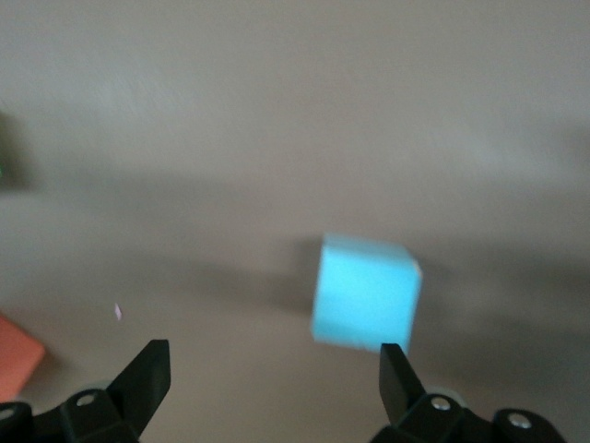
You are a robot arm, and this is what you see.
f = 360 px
Prompt: If the box drawn around the orange cube near 14,355 is expanded until it covers the light blue block near 366,293 too, which vertical edge of the box stays where it was, the right or left one?
Response: left

Prompt: Which way does the light blue block near 366,293 slide in the picture if it's pulled toward the orange cube near 14,355, right or left?
Response: left

